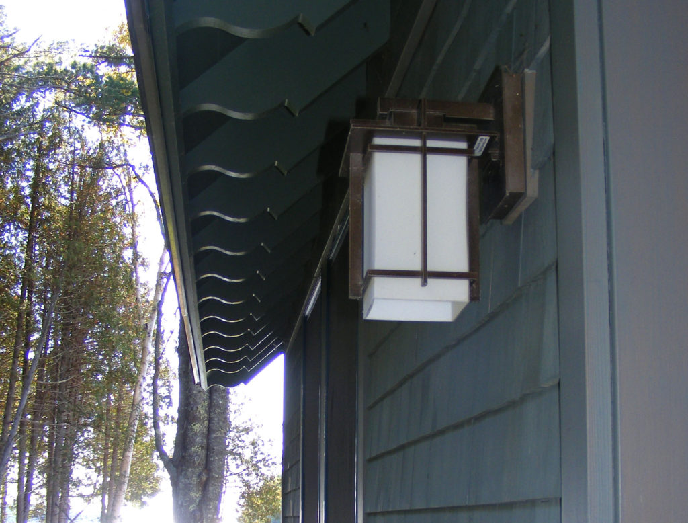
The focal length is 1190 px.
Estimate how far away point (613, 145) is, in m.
1.154
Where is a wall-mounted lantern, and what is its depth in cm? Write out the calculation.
Position in the image: (431, 199)
Endpoints: (379, 318), (498, 68)
Size in pixels = sqrt((498 - 379)^2 + (318 - 68)^2) = 277 px
Physical size ≈ 32.0 cm
Distance from the camera = focal length * physical size / size in pixels = 1190 * 32.0 / 277 = 137.5 cm
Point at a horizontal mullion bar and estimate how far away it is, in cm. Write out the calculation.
Position in the image: (419, 273)
Endpoints: (365, 273), (477, 276)
Size in pixels = sqrt((477 - 365)^2 + (276 - 273)^2) = 112 px
Physical size ≈ 12.7 cm
Distance from the camera = focal length * physical size / size in pixels = 1190 * 12.7 / 112 = 134.9 cm
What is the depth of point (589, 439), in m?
1.109
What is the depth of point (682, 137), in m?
1.160
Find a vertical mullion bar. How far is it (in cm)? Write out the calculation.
Position in the image: (424, 210)
Endpoints: (423, 134), (424, 286)
Size in pixels = sqrt((424 - 423)^2 + (286 - 134)^2) = 152 px
Physical size ≈ 17.3 cm
Distance from the camera = focal length * physical size / size in pixels = 1190 * 17.3 / 152 = 135.4 cm
